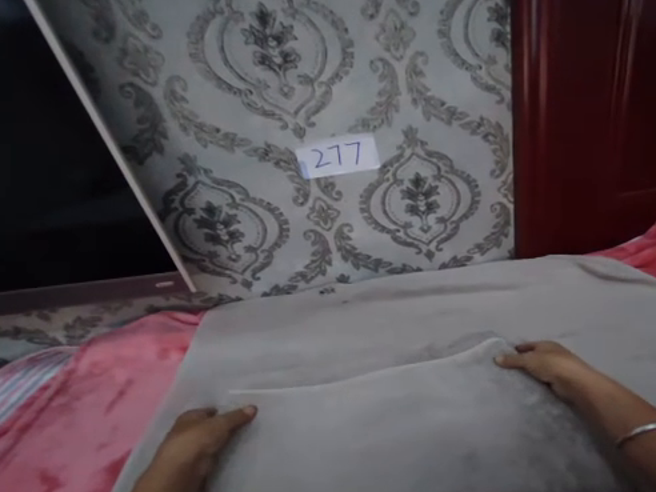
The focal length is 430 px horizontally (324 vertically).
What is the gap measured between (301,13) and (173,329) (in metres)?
0.647

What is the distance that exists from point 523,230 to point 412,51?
1.407 feet

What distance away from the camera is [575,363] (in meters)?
0.373

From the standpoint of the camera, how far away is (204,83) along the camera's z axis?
0.683m

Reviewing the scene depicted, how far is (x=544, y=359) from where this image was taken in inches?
15.45

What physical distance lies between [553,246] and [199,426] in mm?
711

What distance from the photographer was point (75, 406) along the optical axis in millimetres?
636

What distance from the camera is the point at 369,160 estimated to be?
2.413ft

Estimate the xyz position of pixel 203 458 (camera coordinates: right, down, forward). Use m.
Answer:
(-0.111, 0.254, 0.388)

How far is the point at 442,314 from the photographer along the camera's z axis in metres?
0.645

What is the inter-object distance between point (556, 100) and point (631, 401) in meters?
0.598

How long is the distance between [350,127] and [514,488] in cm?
65.7

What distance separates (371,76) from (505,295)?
1.597 feet

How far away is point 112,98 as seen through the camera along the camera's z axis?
2.267ft

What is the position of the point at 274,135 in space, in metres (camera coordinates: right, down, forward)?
(-0.075, -0.220, 0.717)

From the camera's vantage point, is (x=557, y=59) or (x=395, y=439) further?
(x=557, y=59)

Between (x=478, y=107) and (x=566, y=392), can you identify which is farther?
(x=478, y=107)

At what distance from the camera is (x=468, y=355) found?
1.637 ft

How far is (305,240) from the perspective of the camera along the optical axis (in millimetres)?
801

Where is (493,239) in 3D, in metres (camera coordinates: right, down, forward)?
(0.329, -0.017, 0.811)
